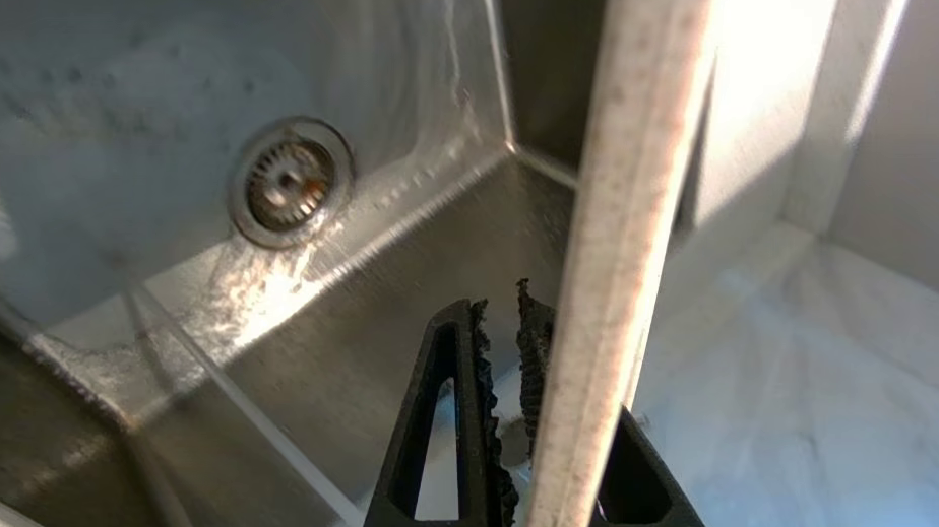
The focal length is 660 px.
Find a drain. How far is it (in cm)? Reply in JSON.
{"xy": [291, 181], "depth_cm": 54.9}
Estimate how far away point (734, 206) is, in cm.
61.1
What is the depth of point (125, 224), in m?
0.48
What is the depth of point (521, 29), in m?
0.58
